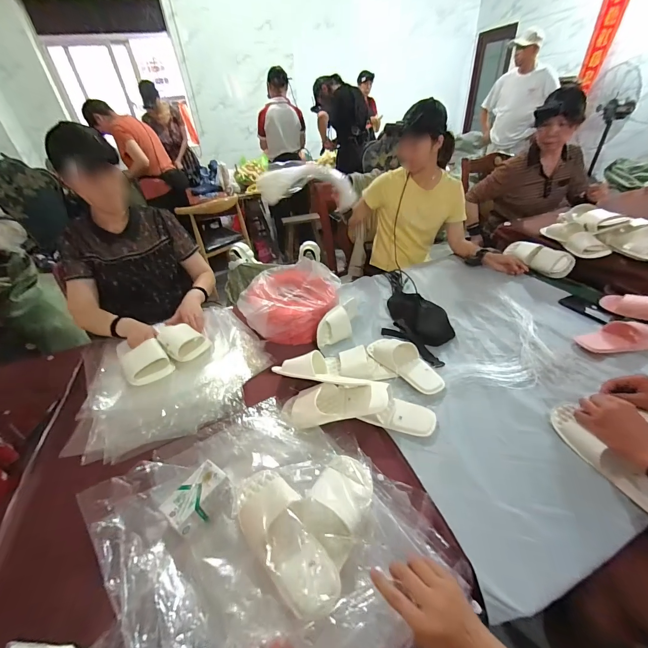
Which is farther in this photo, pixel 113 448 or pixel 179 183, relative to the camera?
pixel 179 183

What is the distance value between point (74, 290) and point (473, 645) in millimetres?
1228

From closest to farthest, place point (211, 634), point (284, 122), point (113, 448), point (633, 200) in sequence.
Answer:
point (211, 634)
point (113, 448)
point (633, 200)
point (284, 122)

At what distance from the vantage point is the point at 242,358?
83.3cm

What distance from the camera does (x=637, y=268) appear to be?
87.6 centimetres

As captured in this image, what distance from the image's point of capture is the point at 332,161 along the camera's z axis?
2513mm

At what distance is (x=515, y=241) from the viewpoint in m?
1.20

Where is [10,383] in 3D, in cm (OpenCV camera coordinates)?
(-90.7, 17.1, 86.5)

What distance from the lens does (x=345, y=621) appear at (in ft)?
1.27

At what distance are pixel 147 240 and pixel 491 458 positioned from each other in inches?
46.93

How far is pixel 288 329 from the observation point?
0.87 metres

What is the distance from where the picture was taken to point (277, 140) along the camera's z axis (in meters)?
2.10

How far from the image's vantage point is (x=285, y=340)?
887 millimetres

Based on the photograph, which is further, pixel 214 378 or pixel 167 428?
pixel 214 378

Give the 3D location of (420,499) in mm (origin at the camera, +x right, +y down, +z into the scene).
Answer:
(172, 311, 532)

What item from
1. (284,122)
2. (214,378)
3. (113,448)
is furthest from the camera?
(284,122)

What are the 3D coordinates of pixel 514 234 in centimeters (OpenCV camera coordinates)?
(76.4, -36.1, 120.4)

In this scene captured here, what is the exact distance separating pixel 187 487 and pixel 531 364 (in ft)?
2.70

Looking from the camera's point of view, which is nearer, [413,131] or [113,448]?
[113,448]

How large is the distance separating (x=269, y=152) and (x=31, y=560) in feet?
7.62

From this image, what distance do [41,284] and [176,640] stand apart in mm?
1952

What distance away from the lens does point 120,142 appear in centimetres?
174.2

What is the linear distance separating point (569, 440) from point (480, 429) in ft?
0.51
